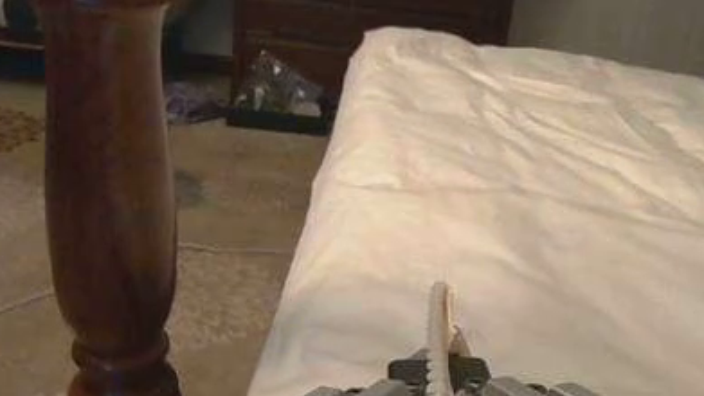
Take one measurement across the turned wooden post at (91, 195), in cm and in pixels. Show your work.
Physical size ≈ 8.8 cm
Endpoints: (48, 199), (172, 190)
Size in pixels = sqrt((172 - 48)^2 + (199 - 190)^2) = 124 px
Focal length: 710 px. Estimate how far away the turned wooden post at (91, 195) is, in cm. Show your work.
Depth = focal length * physical size / size in pixels = 710 * 8.8 / 124 = 50.4 cm
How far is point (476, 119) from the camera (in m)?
1.047
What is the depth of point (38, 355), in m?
1.408
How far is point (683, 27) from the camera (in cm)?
352.6
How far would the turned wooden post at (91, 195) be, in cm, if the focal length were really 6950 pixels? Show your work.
Depth = focal length * physical size / size in pixels = 6950 * 8.8 / 124 = 493.2 cm
